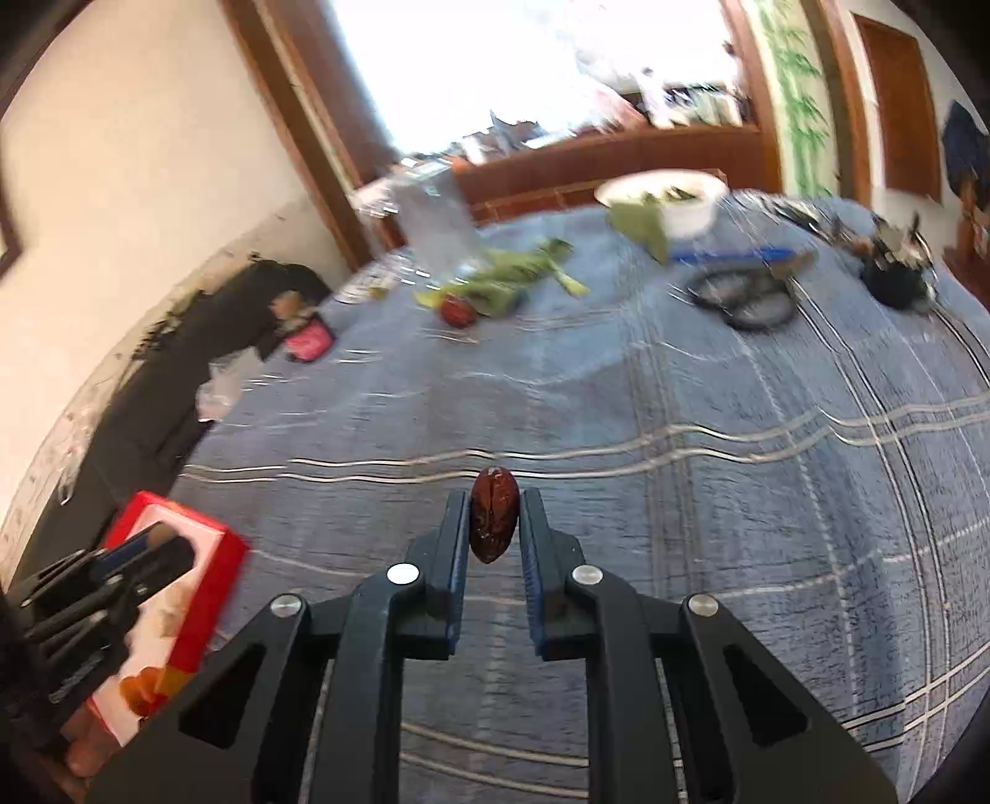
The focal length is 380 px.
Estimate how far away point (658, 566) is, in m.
0.142
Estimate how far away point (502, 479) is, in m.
0.116
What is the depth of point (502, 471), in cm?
11.9
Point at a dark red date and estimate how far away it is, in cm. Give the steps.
Location: (492, 523)
Endpoints: (494, 467), (494, 561)
Apparent size = 561 - 467 = 94 px
Physical size ≈ 3.0 cm
Distance = focal length * physical size / apparent size = 380 * 3.0 / 94 = 12.1 cm
